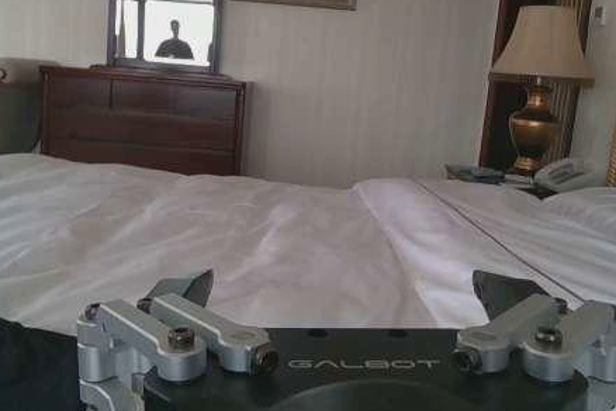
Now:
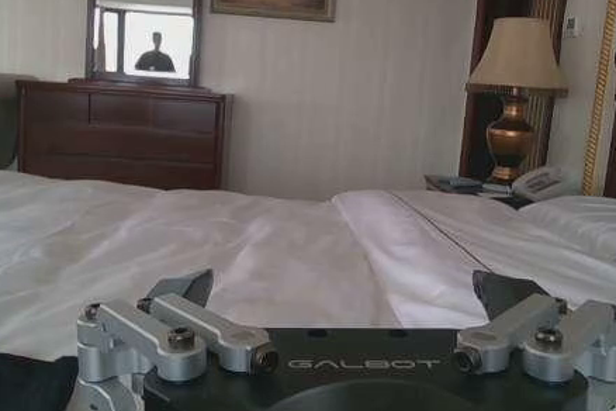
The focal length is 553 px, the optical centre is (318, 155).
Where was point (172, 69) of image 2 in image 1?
[191, 57]
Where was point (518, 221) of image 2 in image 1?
[543, 211]
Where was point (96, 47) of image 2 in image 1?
[117, 34]
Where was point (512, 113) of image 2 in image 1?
[536, 103]
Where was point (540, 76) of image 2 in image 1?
[566, 65]
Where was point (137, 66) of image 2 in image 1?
[157, 54]
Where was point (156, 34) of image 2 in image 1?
[175, 22]
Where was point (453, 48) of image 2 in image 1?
[475, 37]
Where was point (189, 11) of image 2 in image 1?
[208, 0]
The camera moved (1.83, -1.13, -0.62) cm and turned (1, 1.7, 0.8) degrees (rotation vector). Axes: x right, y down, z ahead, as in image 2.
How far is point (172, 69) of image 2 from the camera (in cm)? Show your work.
Same point in image 1: (191, 57)
Lens distortion: small
Without the rotation = (191, 57) rotated by (-1, -1.7, -0.8) degrees = (173, 68)
Parallax in x = 173 - 172 = 1 px, too small to triangulate
Estimated depth ~ 354.3 cm
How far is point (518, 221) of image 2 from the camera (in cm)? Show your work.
Same point in image 1: (543, 211)
Lens distortion: small
Without the rotation = (543, 211) rotated by (-1, -1.7, -0.8) degrees = (525, 217)
Parallax in x = 525 - 518 = 7 px, too small to triangulate
Estimated depth ~ 133.9 cm
